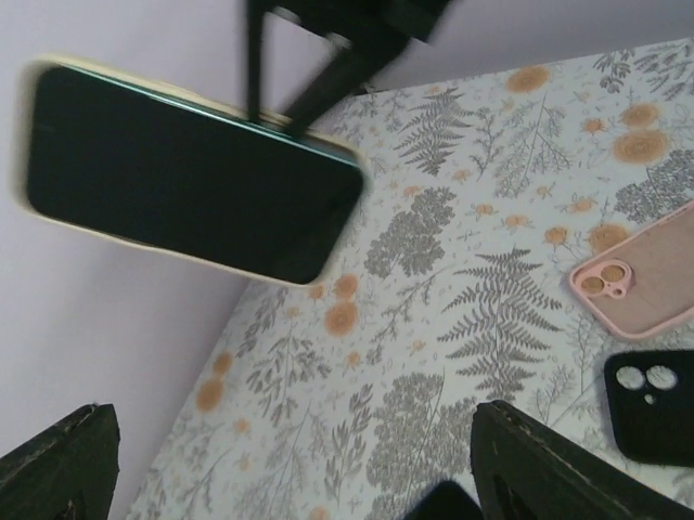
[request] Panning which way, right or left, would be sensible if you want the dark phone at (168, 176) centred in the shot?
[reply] left
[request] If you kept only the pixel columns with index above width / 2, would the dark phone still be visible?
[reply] no
